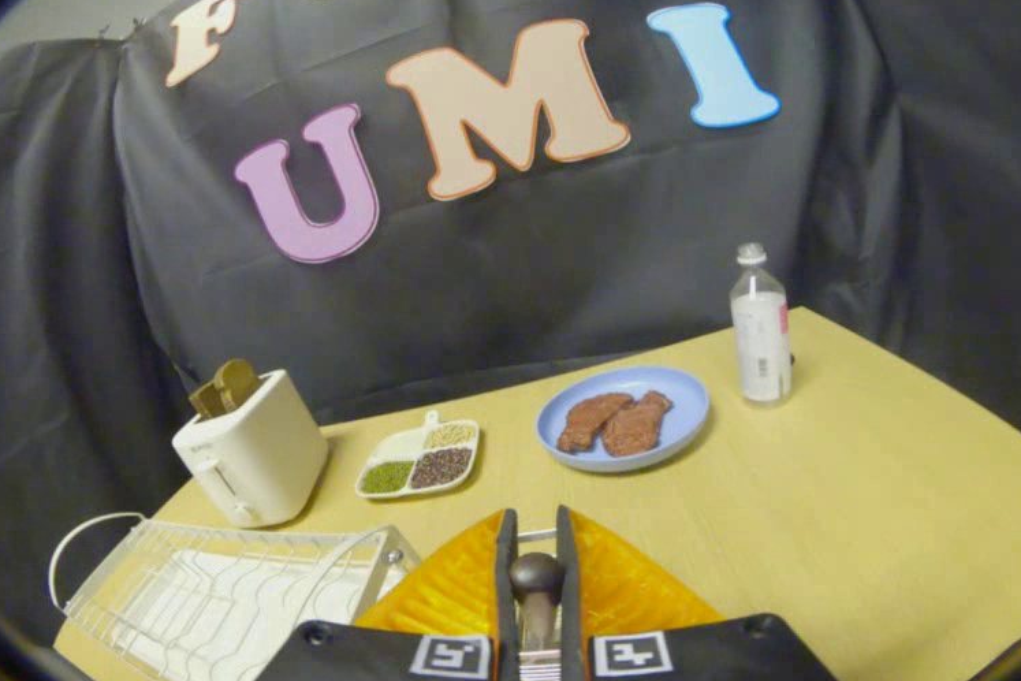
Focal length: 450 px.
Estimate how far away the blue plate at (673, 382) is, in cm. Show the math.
Real size ≈ 20.3 cm
Opposite edges: (540, 438), (708, 401)
Apparent size = √((708 − 540)² + (438 − 401)²) = 172 px
Distance from the camera = focal length × real size ÷ apparent size = 450 × 20.3 ÷ 172 = 53.1 cm
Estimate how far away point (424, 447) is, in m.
0.565
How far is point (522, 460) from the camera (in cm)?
51.2
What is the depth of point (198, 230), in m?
0.764
